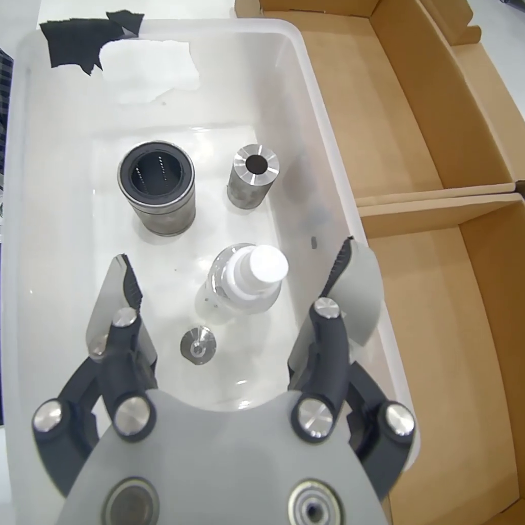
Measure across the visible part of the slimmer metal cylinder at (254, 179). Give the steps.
Physical size ≈ 3.5 cm
Edge pixels: (232, 165), (269, 188)
Size in pixels = √((269 - 232)² + (188 - 165)²) = 44 px
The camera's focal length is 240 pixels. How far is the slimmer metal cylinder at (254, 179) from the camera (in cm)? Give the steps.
Depth = focal length × physical size / size in pixels = 240 × 3.5 / 44 = 19.1 cm
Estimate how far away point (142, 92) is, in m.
0.202
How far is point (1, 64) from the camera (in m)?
0.391
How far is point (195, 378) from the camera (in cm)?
20.1
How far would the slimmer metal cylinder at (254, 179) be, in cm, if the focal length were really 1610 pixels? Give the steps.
Depth = focal length × physical size / size in pixels = 1610 × 3.5 / 44 = 128.1 cm
